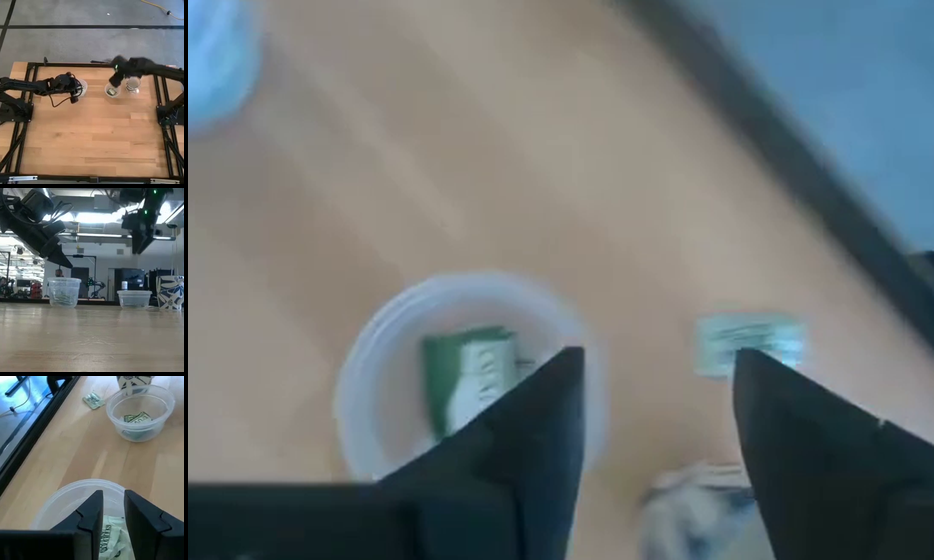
Seen from the camera, the spot at pixel (604, 419) lies at a depth of 11 in.
The distance of the spot at pixel (784, 460) from the green sachet at (469, 378) is about 8 in.
In the depth comparison of the spot at pixel (774, 393) and the spot at pixel (422, 441), the closer one is the spot at pixel (774, 393).
Of the green sachet at (469, 378) and the spot at pixel (731, 140), the one with the larger depth is the spot at pixel (731, 140).
